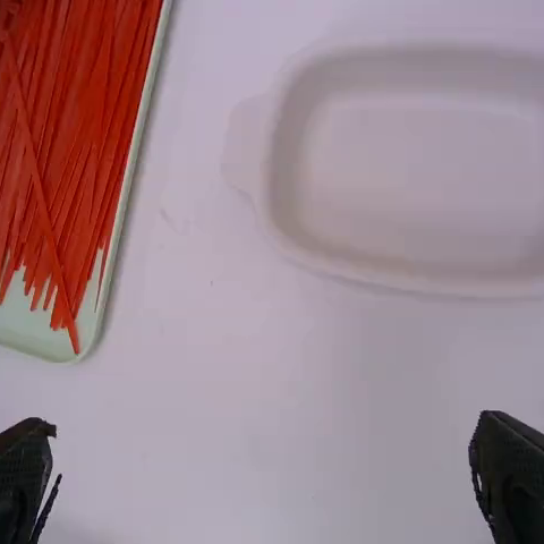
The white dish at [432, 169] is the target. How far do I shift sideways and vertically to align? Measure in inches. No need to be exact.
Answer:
4 in right and 0 in up
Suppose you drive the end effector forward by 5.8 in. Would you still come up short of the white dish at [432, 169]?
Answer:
Yes
